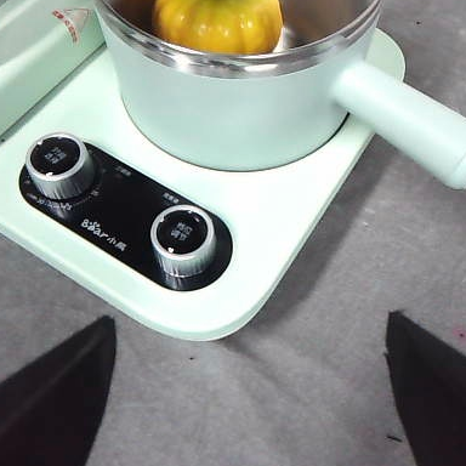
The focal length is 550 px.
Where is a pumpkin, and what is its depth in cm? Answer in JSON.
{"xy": [217, 9], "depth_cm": 32.3}
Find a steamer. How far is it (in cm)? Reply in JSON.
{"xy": [228, 104], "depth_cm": 27.4}
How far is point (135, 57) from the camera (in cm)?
27.0
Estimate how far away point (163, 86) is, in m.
0.276
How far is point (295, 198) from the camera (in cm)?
31.6
